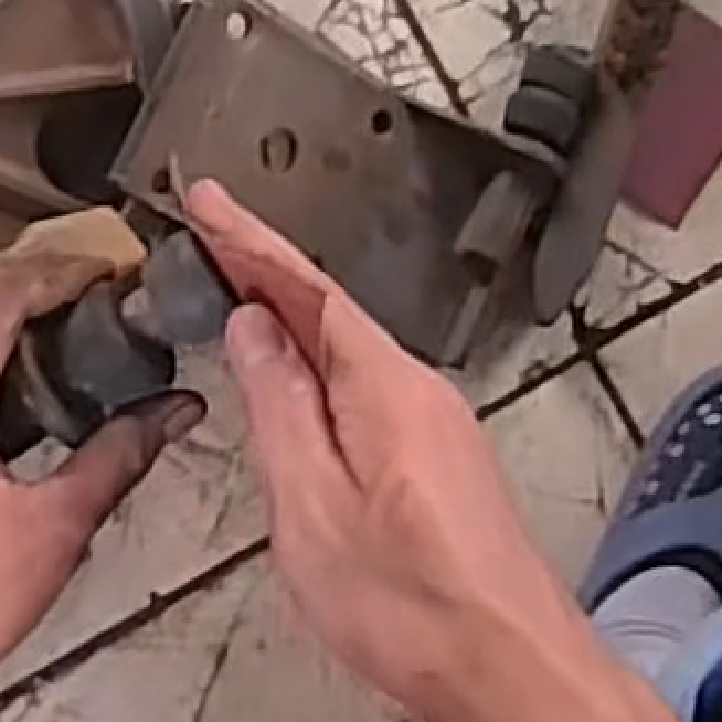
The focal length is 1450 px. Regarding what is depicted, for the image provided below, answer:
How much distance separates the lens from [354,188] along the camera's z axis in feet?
2.24

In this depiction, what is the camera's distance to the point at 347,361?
0.37 meters

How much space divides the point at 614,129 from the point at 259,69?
0.600ft

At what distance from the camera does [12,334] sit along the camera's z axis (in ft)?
1.26

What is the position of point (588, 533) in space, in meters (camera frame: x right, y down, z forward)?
(0.110, 0.083, 0.731)

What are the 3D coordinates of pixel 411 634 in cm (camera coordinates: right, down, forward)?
(1.2, 6.5, 35.3)

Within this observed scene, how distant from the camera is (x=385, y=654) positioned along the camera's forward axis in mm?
354

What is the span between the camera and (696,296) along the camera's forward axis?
0.75 m

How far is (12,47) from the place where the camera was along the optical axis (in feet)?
2.06

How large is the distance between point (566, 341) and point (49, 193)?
0.27 meters

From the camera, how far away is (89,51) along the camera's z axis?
0.64 metres

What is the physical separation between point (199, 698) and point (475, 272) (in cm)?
23.9

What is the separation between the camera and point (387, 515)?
354 mm

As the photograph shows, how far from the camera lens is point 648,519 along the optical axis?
68.4 centimetres

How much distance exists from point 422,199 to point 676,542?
194 millimetres

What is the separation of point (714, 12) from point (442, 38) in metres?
0.14

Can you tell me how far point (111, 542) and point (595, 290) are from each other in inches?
10.51

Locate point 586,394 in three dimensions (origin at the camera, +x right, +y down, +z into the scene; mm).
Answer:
(111, 16, 737)
